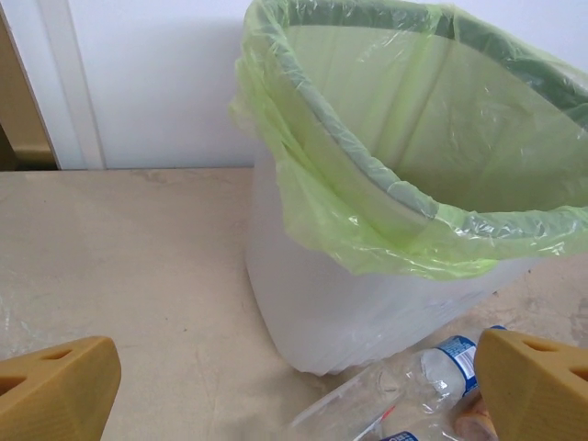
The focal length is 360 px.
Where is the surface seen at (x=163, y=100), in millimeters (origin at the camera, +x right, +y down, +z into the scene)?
(-174, -162, 490)

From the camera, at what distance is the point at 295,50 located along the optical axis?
0.975 ft

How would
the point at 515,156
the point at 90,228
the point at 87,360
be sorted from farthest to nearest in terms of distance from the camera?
the point at 90,228 → the point at 515,156 → the point at 87,360

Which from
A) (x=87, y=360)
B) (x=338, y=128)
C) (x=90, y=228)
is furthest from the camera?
(x=90, y=228)

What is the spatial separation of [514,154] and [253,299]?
0.317 m

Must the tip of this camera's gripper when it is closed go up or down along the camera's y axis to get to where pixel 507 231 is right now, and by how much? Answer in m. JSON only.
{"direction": "up", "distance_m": 0.029}

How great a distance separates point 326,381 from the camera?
0.393 metres

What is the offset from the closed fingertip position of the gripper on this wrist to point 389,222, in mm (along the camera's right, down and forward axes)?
(43, -32, 64)

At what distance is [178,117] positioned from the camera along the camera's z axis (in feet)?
1.687

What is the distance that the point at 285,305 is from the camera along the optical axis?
33.1cm

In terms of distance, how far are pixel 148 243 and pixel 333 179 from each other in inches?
13.92

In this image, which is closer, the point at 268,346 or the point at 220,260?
the point at 268,346

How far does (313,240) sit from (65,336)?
0.334m

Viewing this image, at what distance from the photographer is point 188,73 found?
18.43 inches

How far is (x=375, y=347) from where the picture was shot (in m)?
0.325

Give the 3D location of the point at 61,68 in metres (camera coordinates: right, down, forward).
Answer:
(-0.275, -0.180, 0.425)

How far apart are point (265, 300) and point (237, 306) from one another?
2.37 inches

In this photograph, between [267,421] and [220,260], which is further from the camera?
[220,260]

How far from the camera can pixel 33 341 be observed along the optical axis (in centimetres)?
35.8

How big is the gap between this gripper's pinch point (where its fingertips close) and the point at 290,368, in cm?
32.9

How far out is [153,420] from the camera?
1.104 ft

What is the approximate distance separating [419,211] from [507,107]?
0.808 ft

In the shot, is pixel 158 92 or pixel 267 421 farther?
pixel 158 92

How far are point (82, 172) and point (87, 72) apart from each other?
0.144m

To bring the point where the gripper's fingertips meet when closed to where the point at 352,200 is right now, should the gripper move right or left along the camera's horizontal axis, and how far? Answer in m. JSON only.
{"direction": "right", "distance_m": 0.028}

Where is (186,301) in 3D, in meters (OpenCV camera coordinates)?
(-0.121, 0.098, 0.420)

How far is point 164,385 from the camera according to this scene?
0.358 meters
